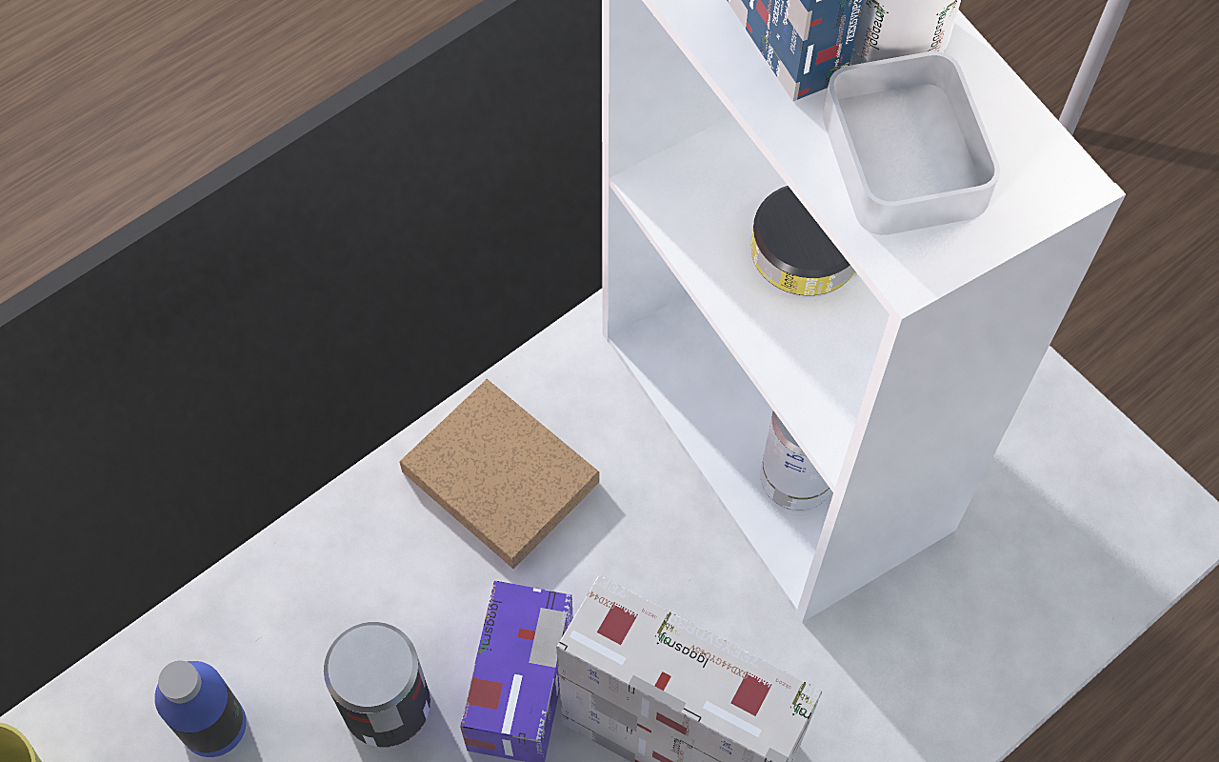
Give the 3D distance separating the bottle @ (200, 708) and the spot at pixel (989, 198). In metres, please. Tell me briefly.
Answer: 0.72 metres or so.
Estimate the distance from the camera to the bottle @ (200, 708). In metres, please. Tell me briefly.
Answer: Maybe 1.27 metres.
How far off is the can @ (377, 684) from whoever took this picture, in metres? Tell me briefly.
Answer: Close to 1.27 metres.
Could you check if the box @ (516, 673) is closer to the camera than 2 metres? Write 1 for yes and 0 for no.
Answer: 1
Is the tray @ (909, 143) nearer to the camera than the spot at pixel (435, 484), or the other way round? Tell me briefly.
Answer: Going with the tray @ (909, 143).
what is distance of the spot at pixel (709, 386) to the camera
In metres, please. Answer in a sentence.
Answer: It's 1.51 metres away.
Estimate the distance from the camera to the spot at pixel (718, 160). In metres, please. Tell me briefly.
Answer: About 1.31 metres.
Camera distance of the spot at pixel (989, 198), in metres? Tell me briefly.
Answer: 0.96 metres, roughly.
